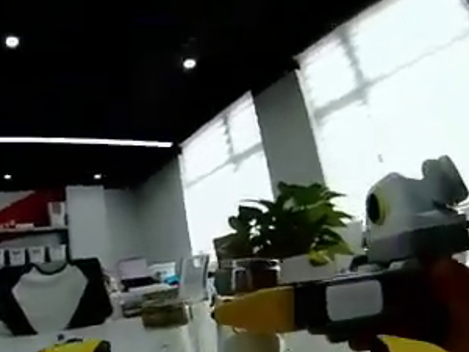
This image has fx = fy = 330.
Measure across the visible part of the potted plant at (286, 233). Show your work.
Real size ≈ 35.0 cm
Endpoints: (233, 233), (338, 233)
Apparent size = 338 - 233 = 105 px
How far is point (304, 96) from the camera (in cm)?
296.6
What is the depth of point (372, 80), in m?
2.449
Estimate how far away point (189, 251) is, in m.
4.509
